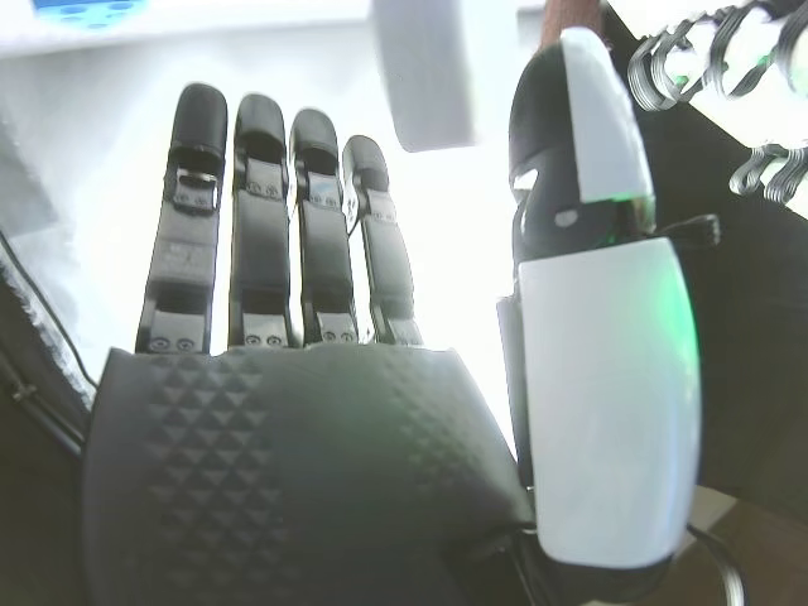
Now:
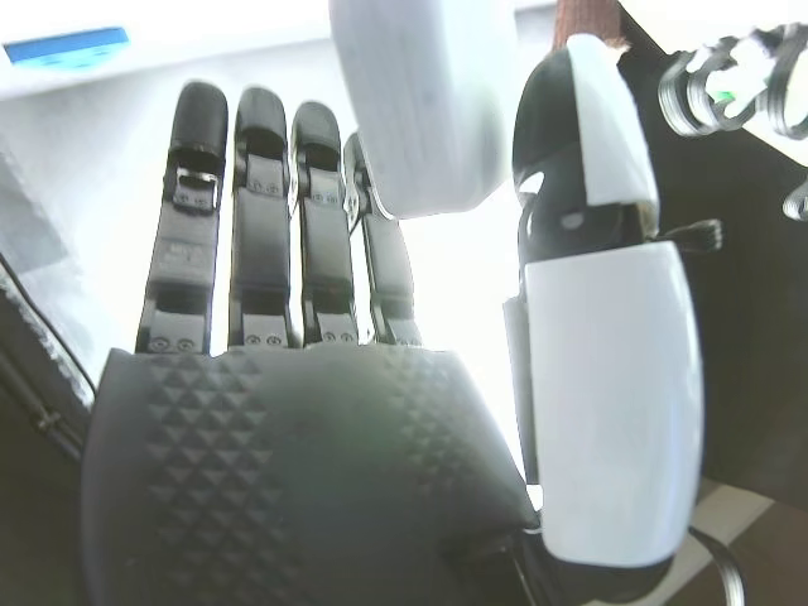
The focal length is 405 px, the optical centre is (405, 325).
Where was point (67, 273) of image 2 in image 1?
[55, 239]
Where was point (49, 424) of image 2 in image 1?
[25, 396]
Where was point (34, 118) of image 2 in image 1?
[34, 78]
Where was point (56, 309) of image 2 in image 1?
[40, 276]
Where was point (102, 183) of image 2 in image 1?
[99, 150]
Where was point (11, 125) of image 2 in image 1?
[10, 84]
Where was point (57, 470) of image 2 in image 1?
[30, 445]
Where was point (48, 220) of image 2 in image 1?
[40, 183]
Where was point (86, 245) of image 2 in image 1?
[77, 212]
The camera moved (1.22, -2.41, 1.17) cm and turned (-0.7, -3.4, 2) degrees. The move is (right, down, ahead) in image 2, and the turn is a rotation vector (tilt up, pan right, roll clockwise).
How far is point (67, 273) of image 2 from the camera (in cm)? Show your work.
In image 1: (55, 239)
Lens distortion: too large to triangulate
Estimated depth ≈ 35.9 cm
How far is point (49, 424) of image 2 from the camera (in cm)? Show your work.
In image 1: (25, 396)
Lens distortion: too large to triangulate
Estimated depth ≈ 43.2 cm
